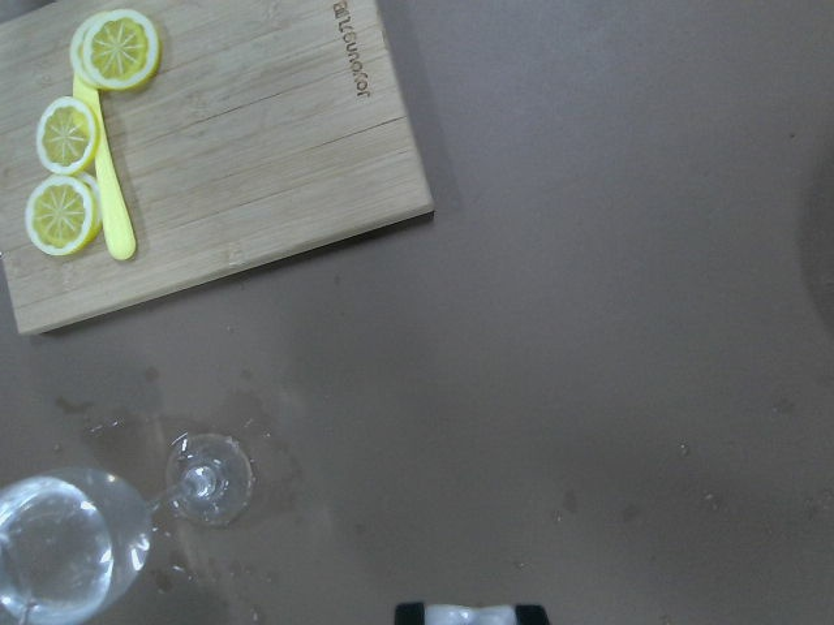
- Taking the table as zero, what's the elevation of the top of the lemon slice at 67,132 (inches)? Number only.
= 1
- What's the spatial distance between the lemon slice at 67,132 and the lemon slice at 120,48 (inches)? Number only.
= 3
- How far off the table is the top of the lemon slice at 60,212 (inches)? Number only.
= 1
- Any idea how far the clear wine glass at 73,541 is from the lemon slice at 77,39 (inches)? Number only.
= 14
